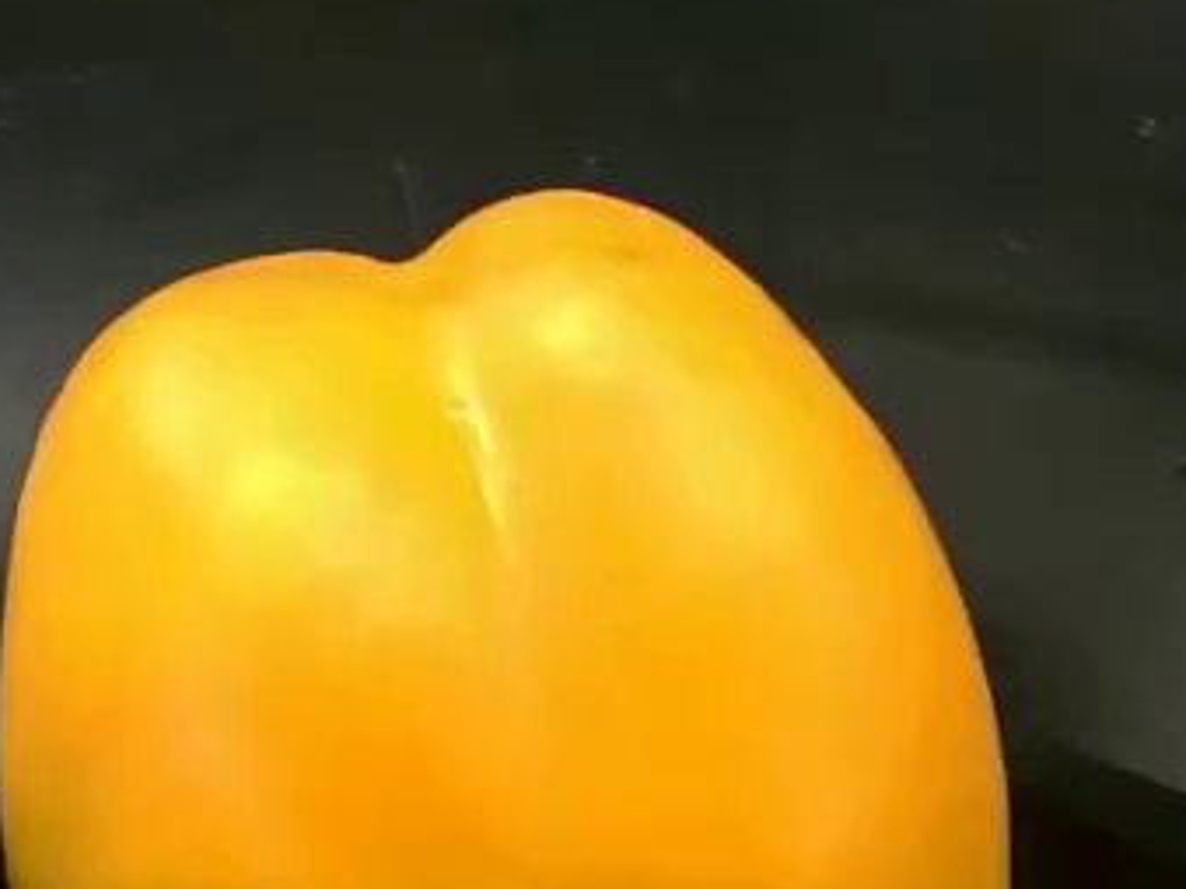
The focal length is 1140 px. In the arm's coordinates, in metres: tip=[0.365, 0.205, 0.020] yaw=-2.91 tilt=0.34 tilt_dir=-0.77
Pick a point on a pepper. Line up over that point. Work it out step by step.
Pepper: pixel (502, 757)
Spot straight below the gripper: (536, 772)
Error right in the image ≈ 0.001 m
Error up in the image ≈ 0.010 m
Image right, in the arm's axes = (cos(yaw), sin(yaw)) = (cos(-2.91), sin(-2.91)) = (-0.973, -0.230)
Image up, in the arm's axes = (-sin(yaw), cos(yaw)) = (0.230, -0.973)
Move = error right × image right + error up × image up = 0.001 × (-0.973, -0.230) + 0.010 × (0.230, -0.973) = (0.001, -0.010) m
Target = tip + move = (0.365, 0.205) + (0.001, -0.010) = (0.366, 0.195) m
Length of the move = √(0.001² + (-0.010)²) = 0.010 m
Lined up already (within 0.02 m)? 0.010 < 0.02, so yes
